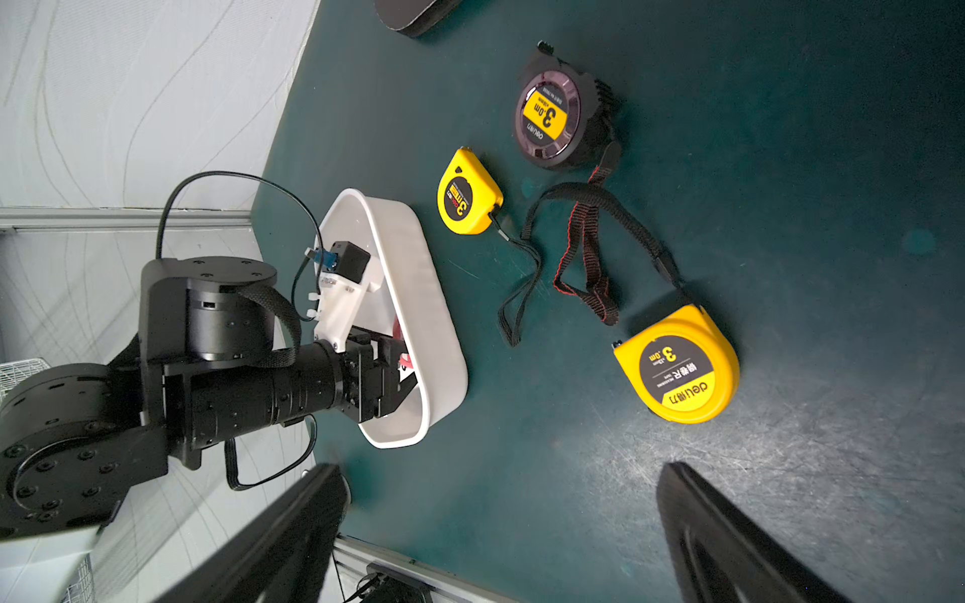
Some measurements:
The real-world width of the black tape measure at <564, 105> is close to 64 mm.
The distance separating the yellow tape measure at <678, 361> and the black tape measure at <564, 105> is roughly 153 mm.
